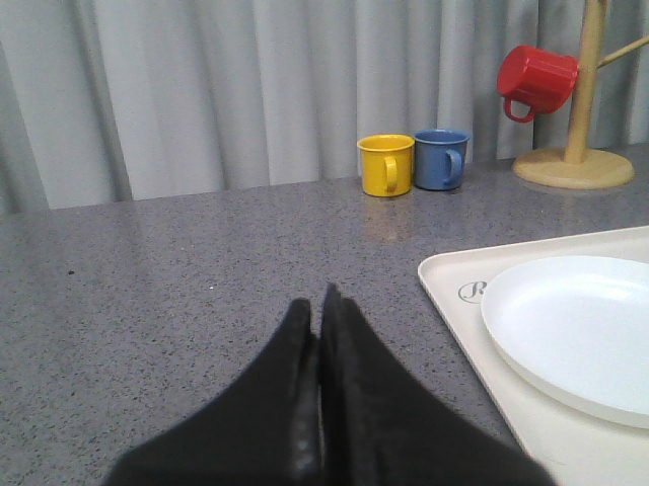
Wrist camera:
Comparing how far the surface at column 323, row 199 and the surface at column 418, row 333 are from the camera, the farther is the surface at column 323, row 199.
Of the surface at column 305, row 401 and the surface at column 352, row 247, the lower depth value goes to the surface at column 305, row 401.
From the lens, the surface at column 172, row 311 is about 18 inches away.
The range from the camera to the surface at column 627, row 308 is 16 inches.
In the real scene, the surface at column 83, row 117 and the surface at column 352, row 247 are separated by 16 inches, point to point.
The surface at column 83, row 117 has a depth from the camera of 27 inches.
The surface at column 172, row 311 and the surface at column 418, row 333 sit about 9 inches from each other.
